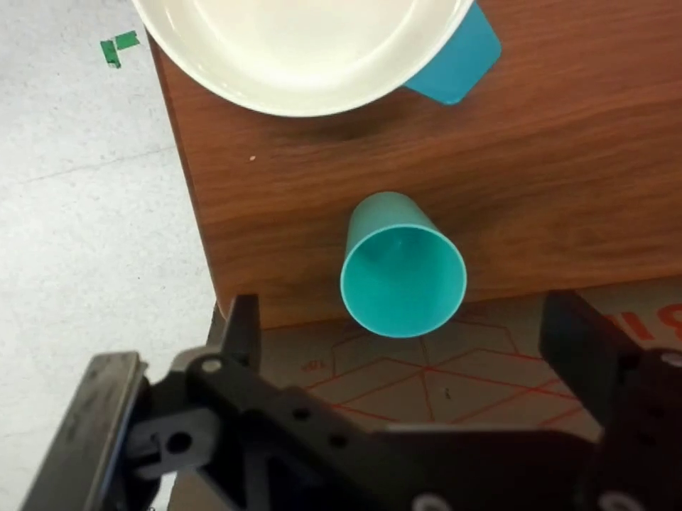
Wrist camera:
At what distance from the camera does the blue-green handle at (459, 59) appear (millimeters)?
188 millimeters

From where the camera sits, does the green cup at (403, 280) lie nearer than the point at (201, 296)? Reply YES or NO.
YES

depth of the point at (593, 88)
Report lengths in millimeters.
248 millimeters

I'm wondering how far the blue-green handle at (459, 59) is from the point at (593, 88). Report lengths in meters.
0.10 meters

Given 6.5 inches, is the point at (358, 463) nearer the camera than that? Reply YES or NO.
YES

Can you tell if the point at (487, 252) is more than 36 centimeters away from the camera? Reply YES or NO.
NO

